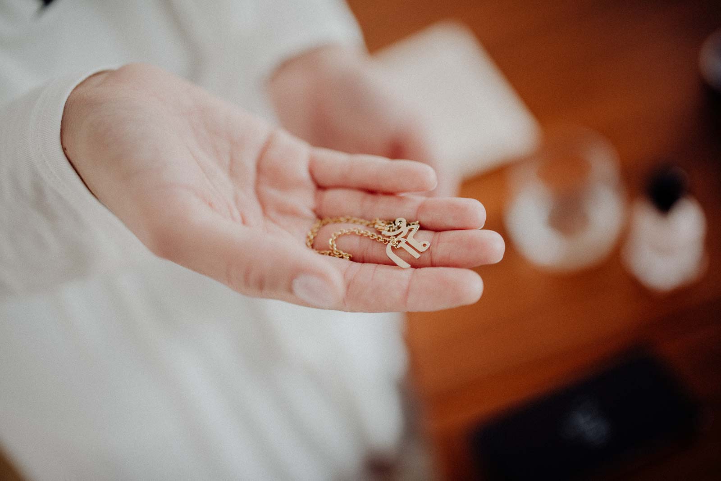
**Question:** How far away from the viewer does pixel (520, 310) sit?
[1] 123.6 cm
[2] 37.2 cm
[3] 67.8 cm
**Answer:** 2

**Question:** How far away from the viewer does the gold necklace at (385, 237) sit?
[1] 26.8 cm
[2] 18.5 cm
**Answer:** 1

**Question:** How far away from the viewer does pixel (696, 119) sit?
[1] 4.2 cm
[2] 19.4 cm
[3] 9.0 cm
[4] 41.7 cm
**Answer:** 4

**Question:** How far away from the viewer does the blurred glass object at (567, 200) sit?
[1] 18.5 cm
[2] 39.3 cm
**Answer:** 2

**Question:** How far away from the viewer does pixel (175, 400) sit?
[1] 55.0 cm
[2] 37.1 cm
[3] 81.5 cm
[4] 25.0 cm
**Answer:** 2

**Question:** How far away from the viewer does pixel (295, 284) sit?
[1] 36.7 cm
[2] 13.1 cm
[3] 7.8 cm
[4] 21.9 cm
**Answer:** 4

